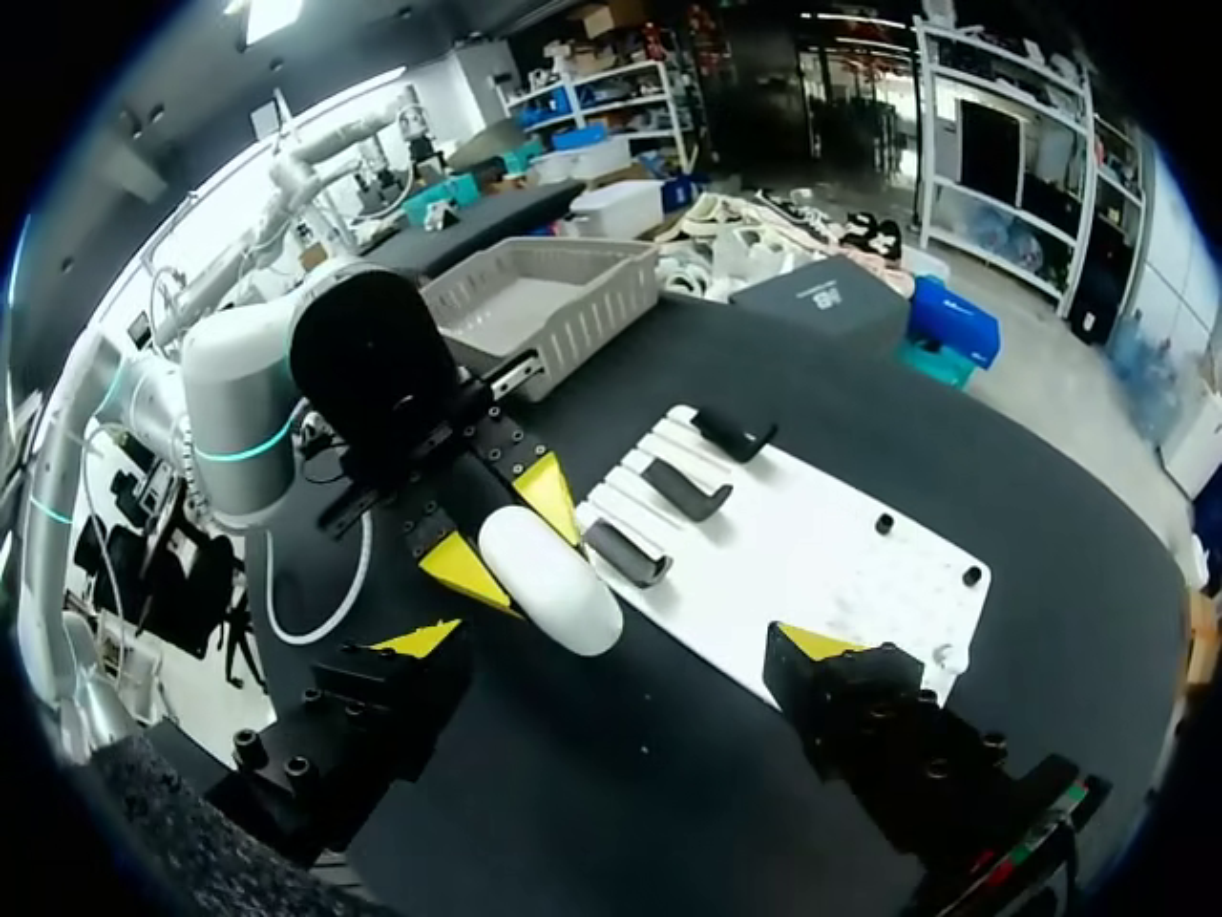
**Tell me the distance from the camera to the earbud case at (550,579). In millimeters, please. Tell me briefly.**
The depth of the earbud case at (550,579) is 110 millimetres.

**Whats the length of the earbud case at (550,579)
In millimeters, please. Use a full sentence.**
The object referred to as the earbud case at (550,579) is roughly 56 millimetres long.

